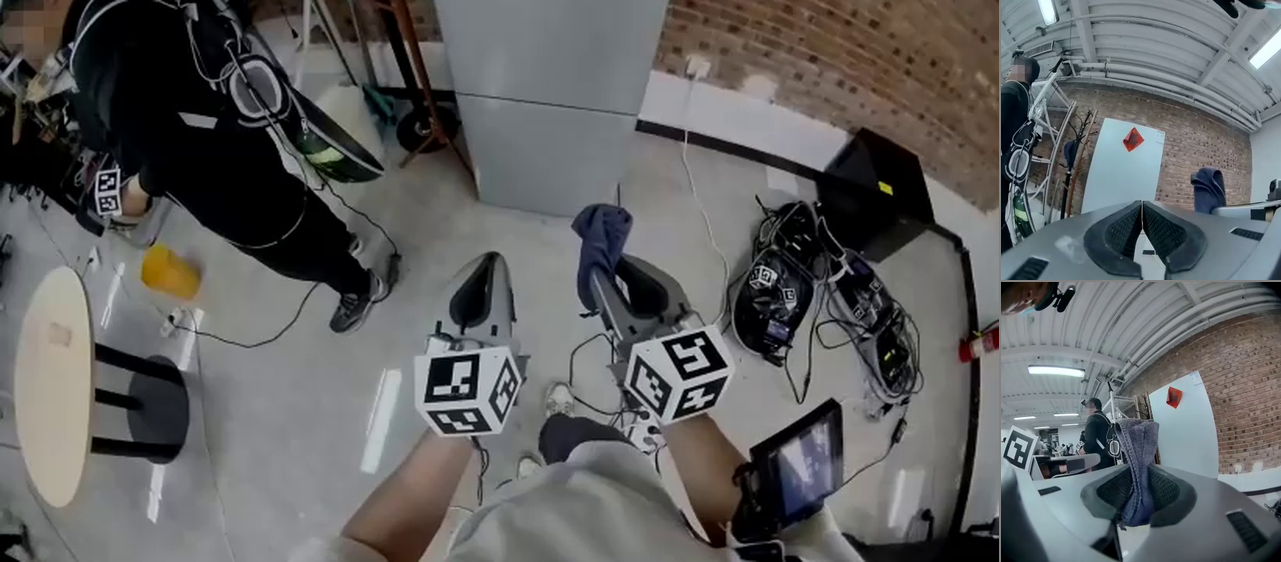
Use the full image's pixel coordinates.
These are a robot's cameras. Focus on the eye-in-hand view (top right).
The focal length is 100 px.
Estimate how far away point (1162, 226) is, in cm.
6.8
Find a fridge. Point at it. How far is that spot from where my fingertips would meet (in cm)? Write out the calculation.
Where the fingertips would meet: at (1147, 198), depth ≈ 11.0 cm
Fridge: at (1121, 169), depth ≈ 71.4 cm
Forward = object depth - fingertip depth = 71.4 - 11.0 = 60.4 cm
Right of the fingertips ≈ -14.8 cm
Down from the fingertips ≈ 7.2 cm
Straight-line distance = √(forward² + right² + down²) = √(60.4² + (-14.8)² + 7.2²) = 62.6 cm
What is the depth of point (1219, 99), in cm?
129.2
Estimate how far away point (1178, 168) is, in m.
1.413
